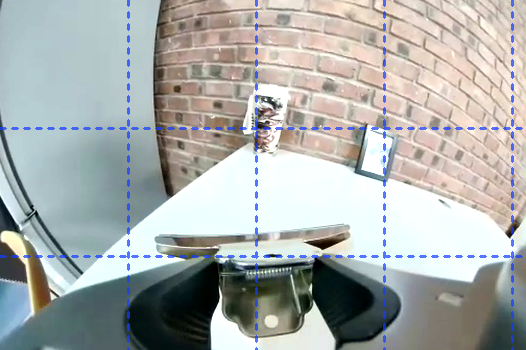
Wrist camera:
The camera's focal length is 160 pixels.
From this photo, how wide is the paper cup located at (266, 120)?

about 103 mm

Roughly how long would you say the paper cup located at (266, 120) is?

about 174 mm

